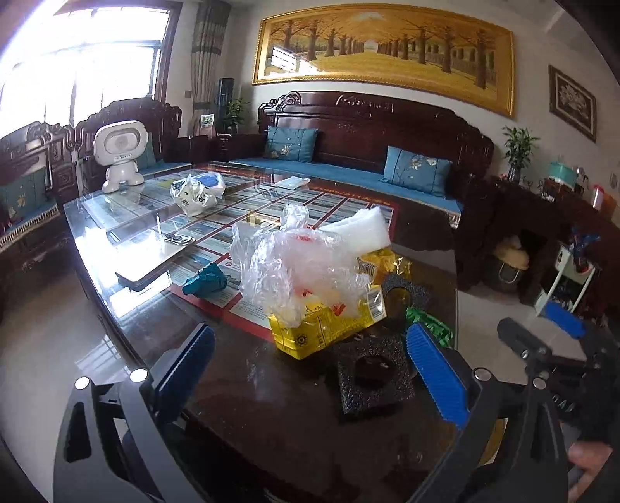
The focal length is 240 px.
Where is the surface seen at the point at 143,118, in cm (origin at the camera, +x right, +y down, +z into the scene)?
(-152.1, -127.1, 148.6)

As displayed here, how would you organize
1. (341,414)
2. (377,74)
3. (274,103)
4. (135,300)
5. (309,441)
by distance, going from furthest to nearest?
(274,103)
(377,74)
(135,300)
(341,414)
(309,441)

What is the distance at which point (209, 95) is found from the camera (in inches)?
79.10

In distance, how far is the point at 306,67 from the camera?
174.4 cm

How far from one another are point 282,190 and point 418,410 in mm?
759

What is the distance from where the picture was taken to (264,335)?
25.9 centimetres

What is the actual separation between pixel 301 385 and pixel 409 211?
2.322 ft

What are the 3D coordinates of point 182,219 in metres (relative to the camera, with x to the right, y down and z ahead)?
(-0.316, -0.096, 0.521)

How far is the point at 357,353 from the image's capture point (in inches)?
8.11

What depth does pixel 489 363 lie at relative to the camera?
800 mm

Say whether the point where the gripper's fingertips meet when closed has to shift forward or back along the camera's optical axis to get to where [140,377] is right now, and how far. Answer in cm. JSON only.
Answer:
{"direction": "back", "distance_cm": 7.2}

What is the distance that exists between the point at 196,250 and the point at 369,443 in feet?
1.31

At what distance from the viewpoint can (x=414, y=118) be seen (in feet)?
4.92

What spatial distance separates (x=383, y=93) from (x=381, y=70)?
222 mm

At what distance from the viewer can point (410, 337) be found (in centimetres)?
10.8

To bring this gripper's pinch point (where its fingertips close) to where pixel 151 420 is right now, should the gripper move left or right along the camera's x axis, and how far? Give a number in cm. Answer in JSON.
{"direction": "left", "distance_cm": 4.3}

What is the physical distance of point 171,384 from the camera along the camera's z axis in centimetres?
6.5

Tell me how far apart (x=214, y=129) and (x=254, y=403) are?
235.5 centimetres

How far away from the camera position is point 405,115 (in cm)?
151.8

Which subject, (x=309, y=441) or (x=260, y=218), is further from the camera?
(x=260, y=218)

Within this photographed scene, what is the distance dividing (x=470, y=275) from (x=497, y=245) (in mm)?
318

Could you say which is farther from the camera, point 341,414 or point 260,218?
point 260,218

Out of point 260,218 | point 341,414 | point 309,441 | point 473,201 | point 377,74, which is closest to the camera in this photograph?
point 309,441

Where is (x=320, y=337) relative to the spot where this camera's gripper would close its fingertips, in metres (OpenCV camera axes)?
(0.009, 0.038, 0.080)

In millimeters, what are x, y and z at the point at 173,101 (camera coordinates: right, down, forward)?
(-1430, -1628, 1759)

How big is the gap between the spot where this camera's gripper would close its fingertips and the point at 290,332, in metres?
0.08
